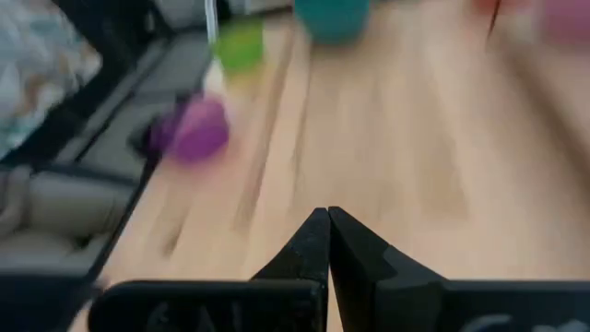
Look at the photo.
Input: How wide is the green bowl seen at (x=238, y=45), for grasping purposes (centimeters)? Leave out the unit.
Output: 9.6
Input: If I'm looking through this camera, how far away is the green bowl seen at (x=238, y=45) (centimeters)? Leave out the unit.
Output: 56.0
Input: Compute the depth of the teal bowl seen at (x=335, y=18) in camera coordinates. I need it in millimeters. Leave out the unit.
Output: 504
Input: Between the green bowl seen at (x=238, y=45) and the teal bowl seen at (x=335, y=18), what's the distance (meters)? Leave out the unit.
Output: 0.186
